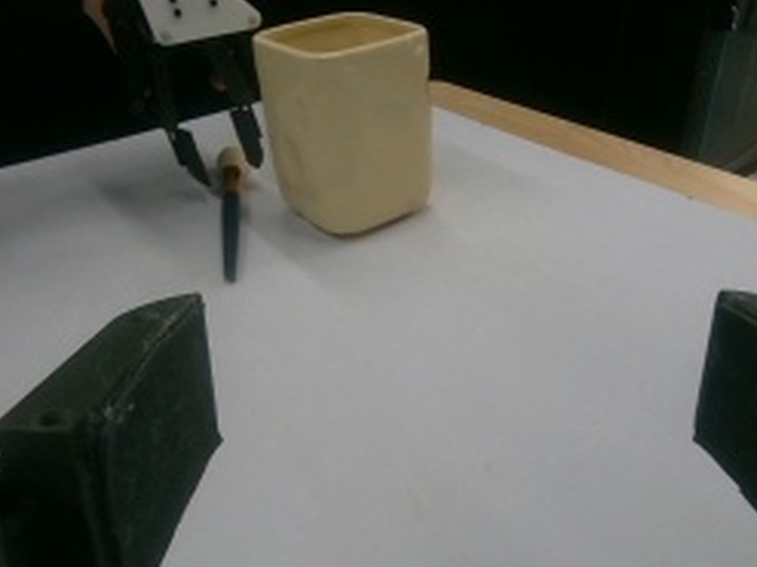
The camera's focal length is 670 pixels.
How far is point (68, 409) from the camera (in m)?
0.069
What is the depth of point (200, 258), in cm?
40.9
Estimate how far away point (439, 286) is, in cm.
37.0
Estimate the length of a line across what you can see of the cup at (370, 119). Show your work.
True size: about 10.0 cm
Opposite edges: (267, 135), (430, 111)
Size in the image = sqrt((430 - 267)^2 + (135 - 111)^2) = 165 px
